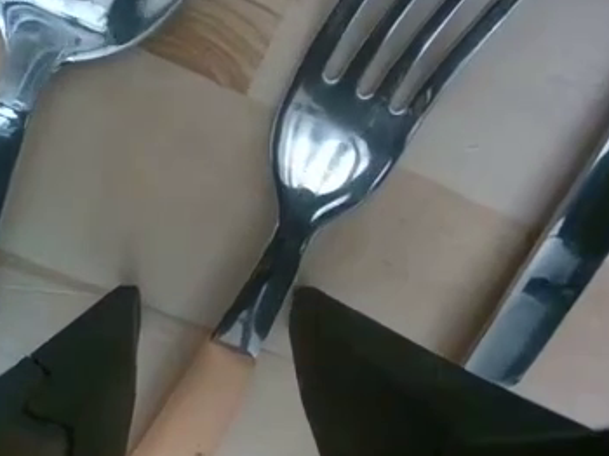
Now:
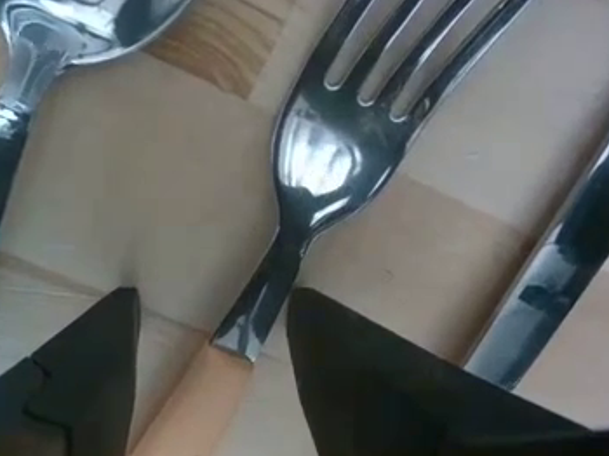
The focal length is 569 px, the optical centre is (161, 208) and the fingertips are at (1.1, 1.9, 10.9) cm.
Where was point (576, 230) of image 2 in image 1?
[579, 223]
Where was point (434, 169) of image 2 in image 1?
[433, 162]
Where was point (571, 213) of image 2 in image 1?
[574, 206]
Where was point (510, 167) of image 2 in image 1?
[513, 158]
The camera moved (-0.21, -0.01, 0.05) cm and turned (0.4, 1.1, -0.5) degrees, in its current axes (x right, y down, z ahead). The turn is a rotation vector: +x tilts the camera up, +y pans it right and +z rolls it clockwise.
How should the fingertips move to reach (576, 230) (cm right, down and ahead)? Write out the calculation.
Match in image 1: (579, 223)
Lens distortion: small
Without the rotation = (579, 223) rotated by (-0.4, -1.1, 0.5) degrees = (562, 230)
Disparity in x = 562 - 576 = -14 px
Pixels from centre = 562 - 161 = 401 px
Depth = (focal length · move right - pixels from centre · move ahead) / disparity = (569 · (-0.21) - 401 · 0.05) / (-14) = (-119.49 - 20.05) / (-14) = -139.54 / (-14) = 10.0 cm
Right of the camera = (x - centre x) · depth / focal length = (576 - 161) · 10.0 / 569 = 7.3 cm
Down from the camera = (y - centre y) · depth / focal length = (230 - 208) · 10.0 / 569 = 0.4 cm
Offset = (right, down, depth) - fingertips = (7.3, 0.4, 10.0) - (1.1, 1.9, 10.9) = (6.2, -1.5, -0.9) cm
Would the fingertips close on that exact spot? no
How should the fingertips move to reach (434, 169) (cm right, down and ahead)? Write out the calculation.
Match in image 1: (433, 162)
Lens distortion: small
Without the rotation = (433, 162) rotated by (-0.4, -1.1, 0.5) degrees = (420, 169)
Disparity in x = 420 - 434 = -14 px
Pixels from centre = 420 - 161 = 259 px
Depth = (focal length · move right - pixels from centre · move ahead) / disparity = (569 · (-0.21) - 259 · 0.05) / (-14) = (-119.49 - 12.95) / (-14) = -132.44 / (-14) = 9.5 cm
Right of the camera = (x - centre x) · depth / focal length = (434 - 161) · 9.5 / 569 = 4.6 cm
Down from the camera = (y - centre y) · depth / focal length = (169 - 208) · 9.5 / 569 = -0.7 cm
Offset = (right, down, depth) - fingertips = (4.6, -0.7, 9.5) - (1.1, 1.9, 10.9) = (3.5, -2.6, -1.4) cm
Would the fingertips close on that exact spot? no
